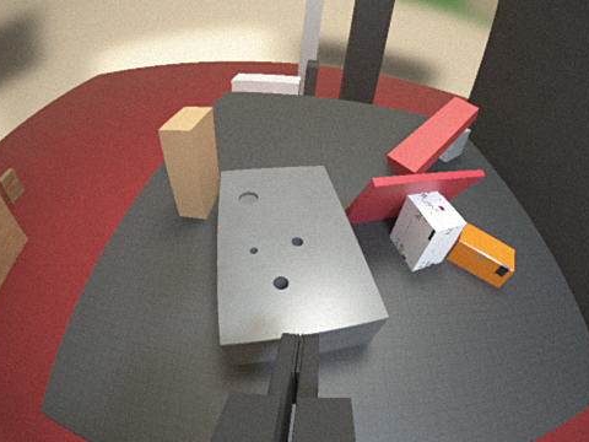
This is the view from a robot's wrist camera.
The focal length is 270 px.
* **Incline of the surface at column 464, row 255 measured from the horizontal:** 90 degrees
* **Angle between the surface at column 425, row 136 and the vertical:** 66 degrees
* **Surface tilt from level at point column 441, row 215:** 0 degrees
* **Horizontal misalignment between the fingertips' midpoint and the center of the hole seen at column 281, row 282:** 3.1 in
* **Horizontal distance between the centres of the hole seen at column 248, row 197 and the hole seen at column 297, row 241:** 3.2 in
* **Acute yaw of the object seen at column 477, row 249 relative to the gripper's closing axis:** 32 degrees
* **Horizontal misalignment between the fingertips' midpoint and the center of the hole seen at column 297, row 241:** 4.9 in
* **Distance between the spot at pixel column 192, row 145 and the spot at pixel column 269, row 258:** 5.9 in
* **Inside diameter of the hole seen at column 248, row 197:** 0.9 in
